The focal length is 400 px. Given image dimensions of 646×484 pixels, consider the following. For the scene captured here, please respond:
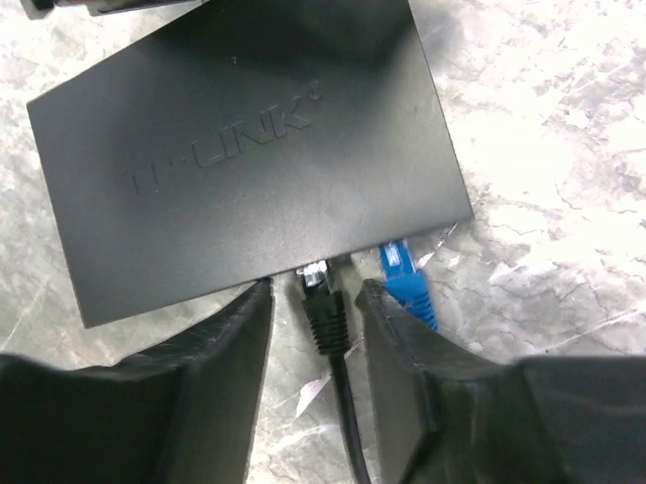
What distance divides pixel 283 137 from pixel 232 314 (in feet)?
0.201

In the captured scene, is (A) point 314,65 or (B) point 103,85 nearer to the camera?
(A) point 314,65

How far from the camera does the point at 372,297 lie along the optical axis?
0.120m

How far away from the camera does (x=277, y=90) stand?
132 mm

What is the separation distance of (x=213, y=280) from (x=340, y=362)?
0.057 metres

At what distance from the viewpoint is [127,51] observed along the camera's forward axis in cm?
14.8

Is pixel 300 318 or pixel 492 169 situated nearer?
pixel 492 169

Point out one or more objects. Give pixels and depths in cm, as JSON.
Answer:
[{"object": "blue plug", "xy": [404, 274], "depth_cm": 13.9}, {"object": "grey marbled worktop", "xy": [545, 151], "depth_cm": 13.2}, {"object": "black moulded network plug", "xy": [323, 297], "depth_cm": 14.8}, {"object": "thin matte-black rectangular switch box", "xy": [242, 151], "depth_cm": 13.7}]

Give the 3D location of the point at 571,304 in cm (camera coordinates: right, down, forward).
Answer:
(8.1, 2.1, 13.2)

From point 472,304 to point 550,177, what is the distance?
50mm

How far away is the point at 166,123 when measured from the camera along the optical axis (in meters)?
0.145

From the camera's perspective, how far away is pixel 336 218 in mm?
130

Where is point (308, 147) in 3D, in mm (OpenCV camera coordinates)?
(-7, -30, 131)

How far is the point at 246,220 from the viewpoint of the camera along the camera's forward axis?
13.9 cm

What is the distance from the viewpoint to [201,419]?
0.225ft

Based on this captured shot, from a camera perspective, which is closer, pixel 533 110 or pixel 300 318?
pixel 533 110

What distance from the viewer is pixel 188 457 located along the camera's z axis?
68 mm

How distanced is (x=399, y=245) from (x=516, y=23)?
85 mm
